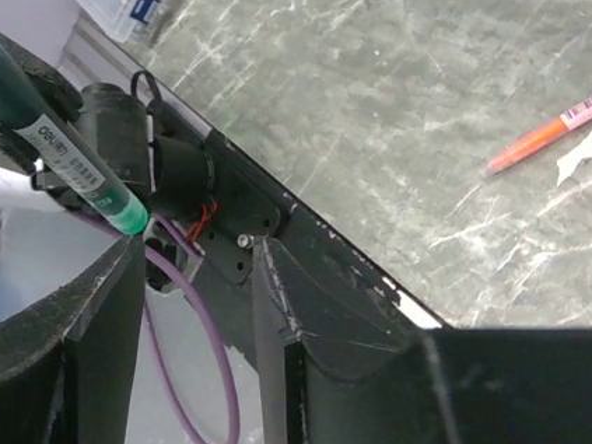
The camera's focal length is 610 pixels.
The range from the camera to the surface at (170, 355) is 51.1 cm.
The range from the camera to the surface at (272, 157) is 47.3 cm.
The range from the camera to the surface at (262, 177) is 47.2 cm.
The range from the camera to the surface at (556, 51) is 35.6 cm.
The range from the camera to the surface at (189, 244) is 50.1 cm.
The range from the camera to the surface at (357, 27) is 43.8 cm.
The surface at (428, 200) lies at roughly 39.3 cm from the camera.
Measured point to point, the surface at (170, 355) and the surface at (189, 244) are 9.5 cm apart.
